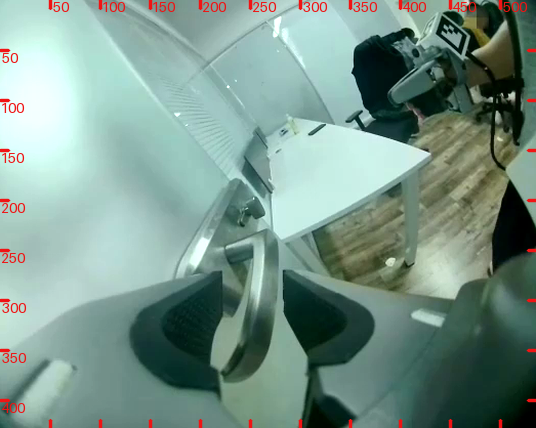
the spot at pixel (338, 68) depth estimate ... 162.4 centimeters
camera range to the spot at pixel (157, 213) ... 19.9 centimeters
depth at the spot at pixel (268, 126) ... 223.6 centimeters
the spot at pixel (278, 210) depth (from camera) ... 62.7 centimeters
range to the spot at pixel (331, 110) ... 203.7 centimeters
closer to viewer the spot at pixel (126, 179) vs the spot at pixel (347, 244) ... the spot at pixel (126, 179)
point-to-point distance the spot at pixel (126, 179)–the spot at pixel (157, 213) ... 7.0 centimeters
